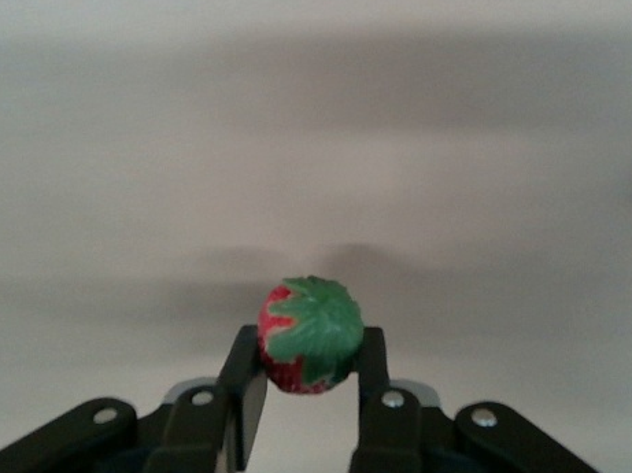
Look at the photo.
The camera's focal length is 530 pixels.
Q: For my lab report, what is the width of the strawberry at column 310, row 326? Use centimeters. Just the number.
A: 2.7
